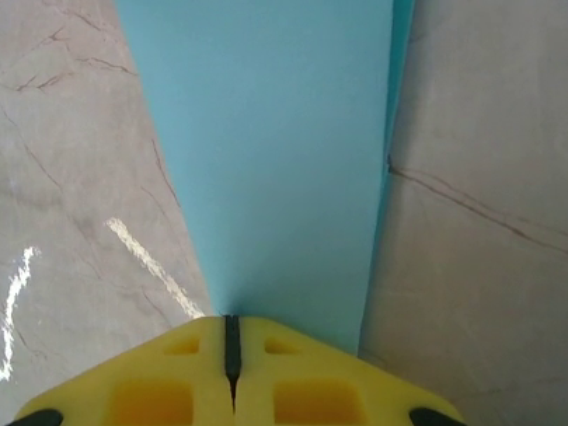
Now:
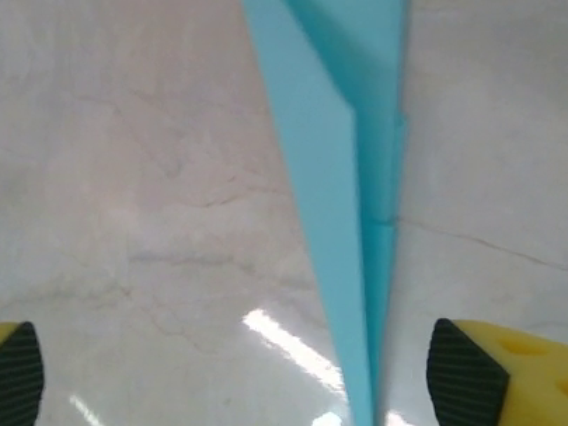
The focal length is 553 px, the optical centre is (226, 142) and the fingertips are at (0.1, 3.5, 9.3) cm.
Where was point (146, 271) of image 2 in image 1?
out of view
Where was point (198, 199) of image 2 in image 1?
[8, 76]
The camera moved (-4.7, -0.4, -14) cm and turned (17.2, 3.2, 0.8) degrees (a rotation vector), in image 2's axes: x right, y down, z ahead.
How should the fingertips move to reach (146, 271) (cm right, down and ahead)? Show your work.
Match in image 1: out of view, so can't triangulate
Depth ≈ 28.3 cm
Right of the camera = (x − centre x) × depth / focal length = (146 − 226) × 28.3 / 553 = -4.1 cm
Down from the camera = (y − centre y) × depth / focal length = (271 − 142) × 28.3 / 553 = 6.6 cm
Offset = (right, down, depth) − fingertips = (-4.1, 6.6, 28.3) − (0.1, 3.5, 9.3) = (-4.2, 3.1, 19.0) cm
If I closed now, would that point be between the fingertips? no
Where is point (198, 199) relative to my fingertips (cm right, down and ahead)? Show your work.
Match in image 1: (8, 76)
Lens distortion: small
With the camera's turn undone = (8, 76) rotated by (-17.2, -3.2, -0.8) degrees = (-31, 247)
Shift in x = -31 − 198 = -229 px
Pixels from centre = -31 − 226 = -257 px
Depth = (focal length × move right − pixels from centre × move ahead) / shift = (553 × (-4.7) − (-257) × (-14)) / (-229) = (-2599.1 − 3598) / (-229) = -6197.1 / (-229) = 27.1 cm
Right of the camera = (x − centre x) × depth / focal length = (198 − 226) × 27.1 / 553 = -1.4 cm
Down from the camera = (y − centre y) × depth / focal length = (199 − 142) × 27.1 / 553 = 2.8 cm
Offset = (right, down, depth) − fingertips = (-1.4, 2.8, 27.1) − (0.1, 3.5, 9.3) = (-1.5, -0.7, 17.8) cm
If I closed now, would that point be between the fingertips? no
